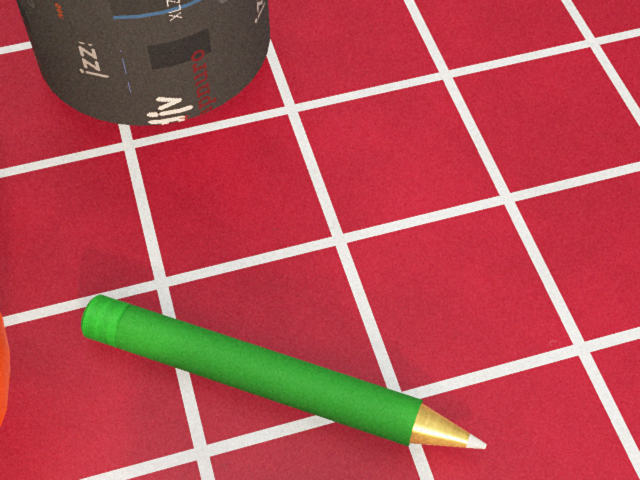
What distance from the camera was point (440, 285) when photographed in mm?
272

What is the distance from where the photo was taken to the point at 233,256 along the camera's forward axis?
27.8cm

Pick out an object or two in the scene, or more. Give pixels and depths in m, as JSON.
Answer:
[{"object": "marker", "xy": [271, 375], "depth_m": 0.244}]

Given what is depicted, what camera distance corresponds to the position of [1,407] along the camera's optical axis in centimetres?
22.0

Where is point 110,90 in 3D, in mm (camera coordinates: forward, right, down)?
(285, -61, -43)

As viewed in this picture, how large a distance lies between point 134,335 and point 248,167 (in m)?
0.07

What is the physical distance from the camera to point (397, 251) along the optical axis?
0.914 ft

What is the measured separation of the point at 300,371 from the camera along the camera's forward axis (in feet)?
0.80

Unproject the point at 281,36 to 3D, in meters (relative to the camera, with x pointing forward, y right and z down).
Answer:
(0.326, -0.013, -0.067)

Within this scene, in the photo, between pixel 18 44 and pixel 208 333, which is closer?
pixel 208 333

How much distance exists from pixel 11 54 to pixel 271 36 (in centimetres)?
8.5

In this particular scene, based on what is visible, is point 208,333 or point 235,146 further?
point 235,146

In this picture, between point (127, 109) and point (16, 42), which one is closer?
point (127, 109)

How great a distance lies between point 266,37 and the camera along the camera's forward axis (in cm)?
30.8

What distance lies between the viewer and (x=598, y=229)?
283mm

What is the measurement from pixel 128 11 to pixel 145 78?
2.5 cm

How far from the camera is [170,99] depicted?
28.9 centimetres

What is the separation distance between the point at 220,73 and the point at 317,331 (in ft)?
0.27
